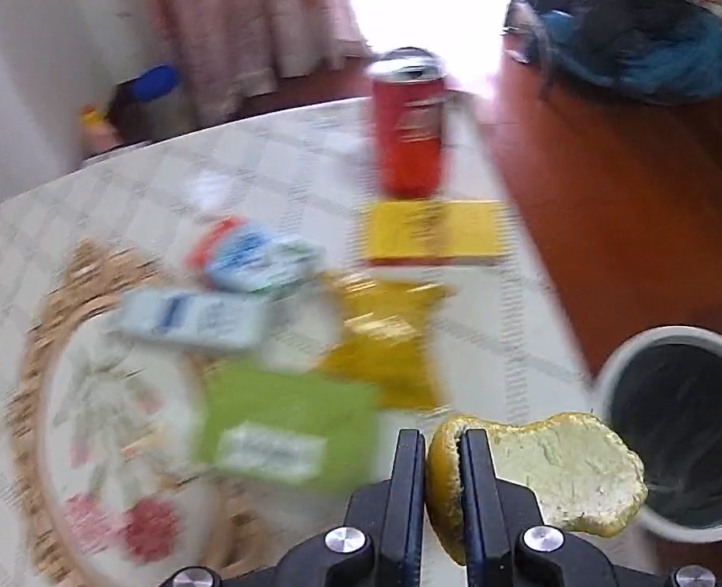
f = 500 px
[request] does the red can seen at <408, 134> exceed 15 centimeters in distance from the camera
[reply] Yes
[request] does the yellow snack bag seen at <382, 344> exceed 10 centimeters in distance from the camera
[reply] Yes
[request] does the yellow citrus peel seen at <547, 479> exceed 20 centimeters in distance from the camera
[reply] No
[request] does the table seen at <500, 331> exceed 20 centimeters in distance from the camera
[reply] Yes
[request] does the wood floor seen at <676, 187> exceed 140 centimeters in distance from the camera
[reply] No
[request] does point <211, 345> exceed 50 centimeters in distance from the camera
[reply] No
